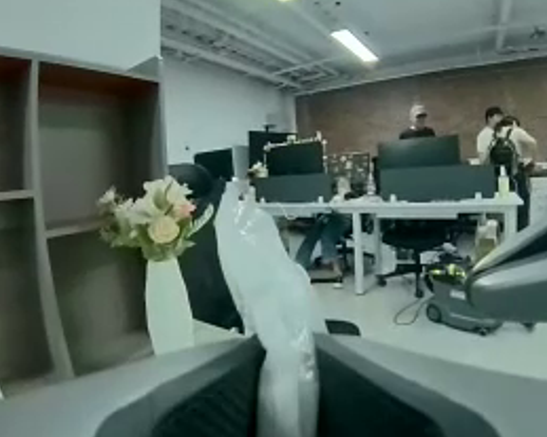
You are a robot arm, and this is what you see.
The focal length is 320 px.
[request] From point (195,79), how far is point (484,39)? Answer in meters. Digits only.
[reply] 4.216
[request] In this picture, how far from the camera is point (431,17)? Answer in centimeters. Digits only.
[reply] 323.7
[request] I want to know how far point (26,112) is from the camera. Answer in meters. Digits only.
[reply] 0.410
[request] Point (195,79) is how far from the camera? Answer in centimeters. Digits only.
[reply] 408.0
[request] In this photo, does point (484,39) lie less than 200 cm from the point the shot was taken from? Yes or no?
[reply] no
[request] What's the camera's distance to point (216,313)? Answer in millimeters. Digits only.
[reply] 1208
